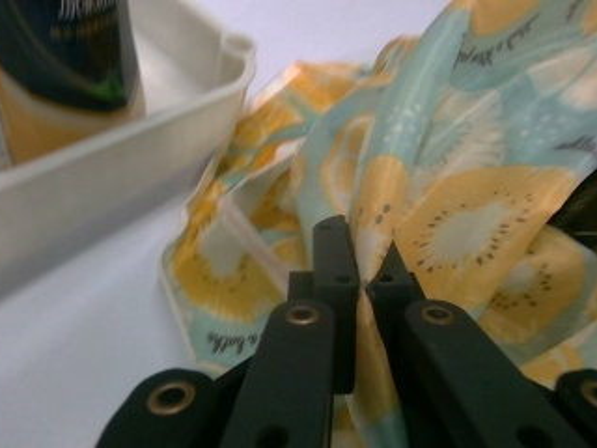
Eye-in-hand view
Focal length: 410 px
How far back from the lens is the printed bag at (472, 204)?
A: 40.2 centimetres
B: 10.9 centimetres
C: 20.9 centimetres
=> B
How much distance separates the camera from pixel (530, 394)?
A: 2.9 centimetres
B: 5.2 centimetres
=> B
From the camera, how far is pixel (118, 25)?
A: 5.9 centimetres
B: 12.6 centimetres
=> B
